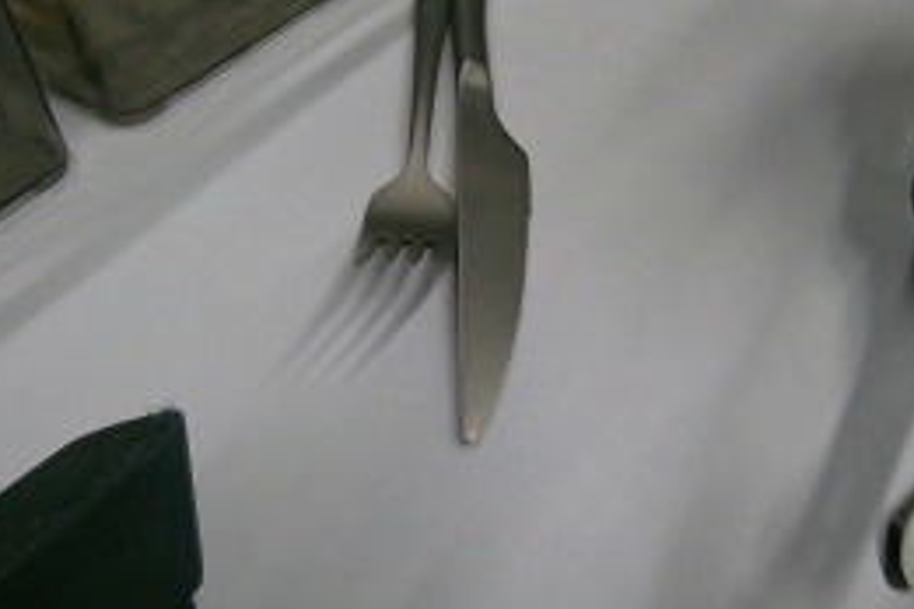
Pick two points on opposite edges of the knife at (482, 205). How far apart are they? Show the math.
True size ≈ 1.7 cm
Endpoints: (458, 206), (525, 205)
Size in pixels = √((525 - 458)² + (206 - 205)²) = 67 px
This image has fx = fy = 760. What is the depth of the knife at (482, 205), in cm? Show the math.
Distance from the camera = focal length · true size / size in pixels = 760 · 1.7 / 67 = 19.3 cm
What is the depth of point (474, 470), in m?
0.15
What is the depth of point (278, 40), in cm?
23.8
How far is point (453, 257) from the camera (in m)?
0.18
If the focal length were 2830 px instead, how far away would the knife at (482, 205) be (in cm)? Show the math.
Distance from the camera = focal length · true size / size in pixels = 2830 · 1.7 / 67 = 71.8 cm
